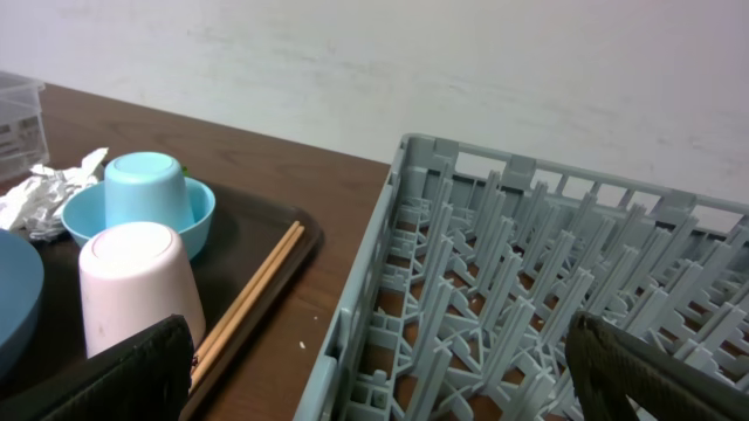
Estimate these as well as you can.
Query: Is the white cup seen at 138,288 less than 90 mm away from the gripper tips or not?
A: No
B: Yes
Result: A
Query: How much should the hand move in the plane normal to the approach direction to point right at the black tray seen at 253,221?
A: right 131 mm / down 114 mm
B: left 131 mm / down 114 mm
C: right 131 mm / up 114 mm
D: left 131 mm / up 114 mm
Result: B
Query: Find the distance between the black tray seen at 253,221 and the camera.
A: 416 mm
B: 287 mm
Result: A
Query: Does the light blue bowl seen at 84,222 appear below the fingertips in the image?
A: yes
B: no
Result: B
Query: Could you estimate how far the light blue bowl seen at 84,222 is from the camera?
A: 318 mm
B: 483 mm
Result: A
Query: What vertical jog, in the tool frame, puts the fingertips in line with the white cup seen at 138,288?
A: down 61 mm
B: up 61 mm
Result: A
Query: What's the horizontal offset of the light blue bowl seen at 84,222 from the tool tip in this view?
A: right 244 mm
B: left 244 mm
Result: B
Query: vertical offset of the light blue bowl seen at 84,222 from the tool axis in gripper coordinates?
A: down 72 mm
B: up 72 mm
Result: A
